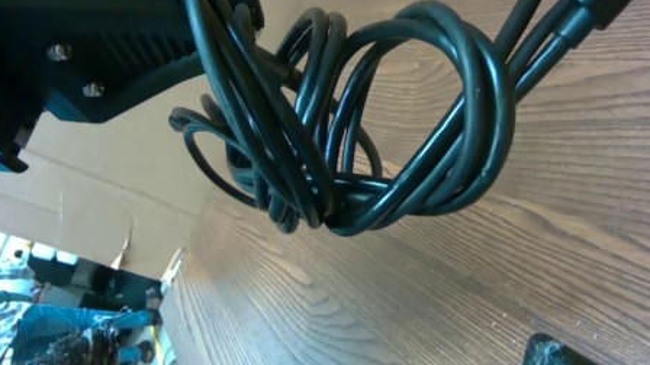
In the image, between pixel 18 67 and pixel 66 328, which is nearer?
pixel 18 67

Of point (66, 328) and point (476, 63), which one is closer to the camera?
point (476, 63)

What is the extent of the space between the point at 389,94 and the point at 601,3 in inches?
18.97

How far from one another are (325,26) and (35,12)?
84 millimetres

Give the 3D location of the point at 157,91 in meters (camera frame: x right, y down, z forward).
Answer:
(-0.063, -0.034, 0.176)

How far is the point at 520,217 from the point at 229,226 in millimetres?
550

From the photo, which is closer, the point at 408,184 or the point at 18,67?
the point at 408,184

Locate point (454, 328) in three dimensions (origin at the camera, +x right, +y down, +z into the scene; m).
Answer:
(0.103, 0.116, 0.373)

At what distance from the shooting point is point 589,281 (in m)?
0.304

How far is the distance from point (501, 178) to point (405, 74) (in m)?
0.217

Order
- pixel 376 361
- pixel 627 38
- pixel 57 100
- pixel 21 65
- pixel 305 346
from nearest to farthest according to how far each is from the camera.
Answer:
pixel 21 65 → pixel 57 100 → pixel 627 38 → pixel 376 361 → pixel 305 346

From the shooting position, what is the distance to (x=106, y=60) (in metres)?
0.163

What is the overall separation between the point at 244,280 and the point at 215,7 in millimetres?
622

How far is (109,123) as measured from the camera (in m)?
0.840

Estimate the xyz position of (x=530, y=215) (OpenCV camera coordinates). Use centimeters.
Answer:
(15.6, 2.5, 35.7)

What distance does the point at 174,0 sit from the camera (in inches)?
5.88

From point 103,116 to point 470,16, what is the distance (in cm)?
43.1

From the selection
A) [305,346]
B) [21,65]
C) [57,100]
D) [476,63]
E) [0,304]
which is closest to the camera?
[476,63]

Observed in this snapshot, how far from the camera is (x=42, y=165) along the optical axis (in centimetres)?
80.4

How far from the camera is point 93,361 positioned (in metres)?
0.081

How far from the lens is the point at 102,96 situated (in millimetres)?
175

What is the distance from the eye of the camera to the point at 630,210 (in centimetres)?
30.0

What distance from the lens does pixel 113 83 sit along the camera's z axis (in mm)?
172
